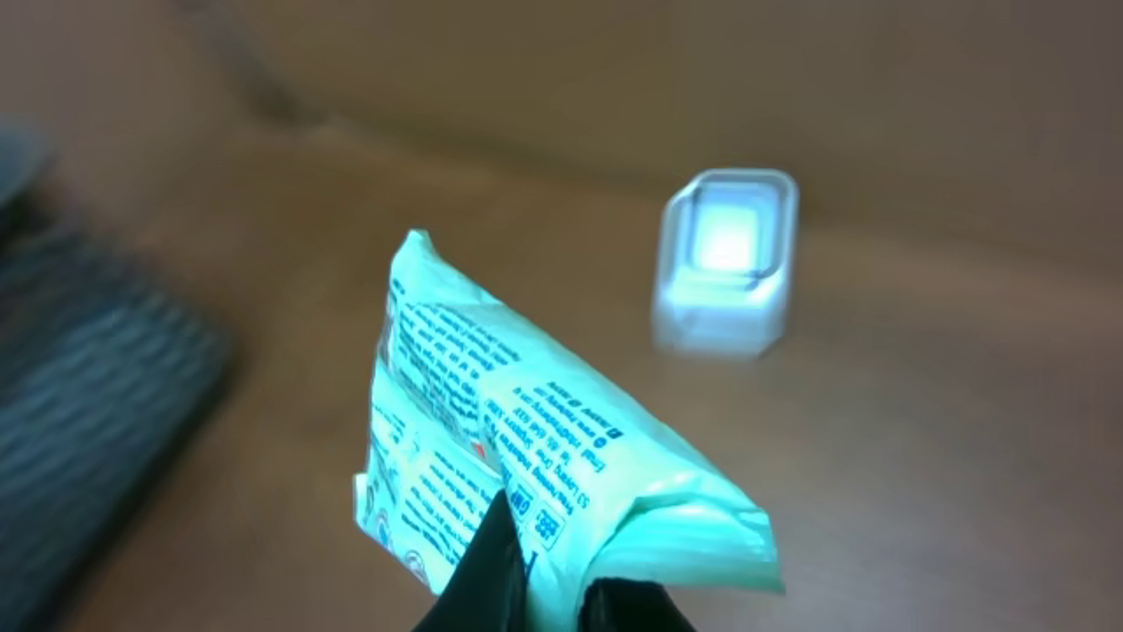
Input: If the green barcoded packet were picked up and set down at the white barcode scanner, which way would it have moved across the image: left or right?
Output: right
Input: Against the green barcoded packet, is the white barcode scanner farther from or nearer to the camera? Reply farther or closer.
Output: farther
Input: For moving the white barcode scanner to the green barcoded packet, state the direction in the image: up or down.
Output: down
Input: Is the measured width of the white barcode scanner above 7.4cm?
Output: yes
